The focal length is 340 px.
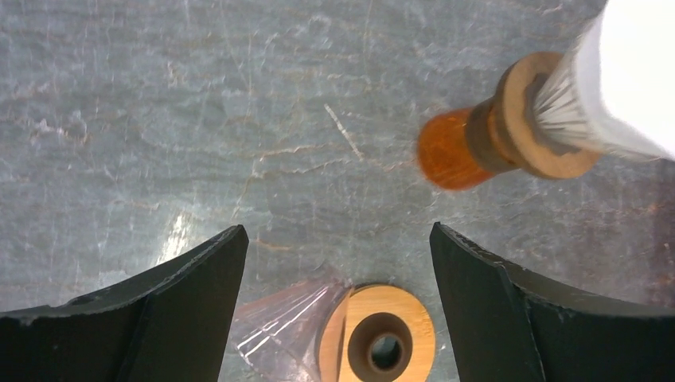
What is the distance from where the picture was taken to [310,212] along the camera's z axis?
13.36 inches

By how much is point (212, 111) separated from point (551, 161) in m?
0.290

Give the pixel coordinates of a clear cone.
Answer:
[278,326]

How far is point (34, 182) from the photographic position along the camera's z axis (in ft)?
0.907

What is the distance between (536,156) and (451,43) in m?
0.223

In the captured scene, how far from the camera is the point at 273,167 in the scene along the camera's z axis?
0.334m

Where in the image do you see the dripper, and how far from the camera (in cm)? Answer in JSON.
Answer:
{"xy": [530, 119], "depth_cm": 25.0}

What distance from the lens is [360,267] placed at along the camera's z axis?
1.143 ft

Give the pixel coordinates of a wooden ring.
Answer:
(407,310)

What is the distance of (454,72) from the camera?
0.407m

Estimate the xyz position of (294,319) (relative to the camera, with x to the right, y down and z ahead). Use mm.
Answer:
(-45, 121, 324)

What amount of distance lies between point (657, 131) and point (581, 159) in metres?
0.084

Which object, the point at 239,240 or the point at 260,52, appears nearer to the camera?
the point at 239,240

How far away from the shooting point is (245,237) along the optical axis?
15.1cm

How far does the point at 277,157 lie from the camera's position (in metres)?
0.336

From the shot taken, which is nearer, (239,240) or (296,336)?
(239,240)

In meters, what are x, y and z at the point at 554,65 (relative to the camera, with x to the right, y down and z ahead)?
(0.163, -0.097, 0.262)

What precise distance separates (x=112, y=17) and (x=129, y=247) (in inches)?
8.13

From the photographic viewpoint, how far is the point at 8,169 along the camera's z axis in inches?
10.72

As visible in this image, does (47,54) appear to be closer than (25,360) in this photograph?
No
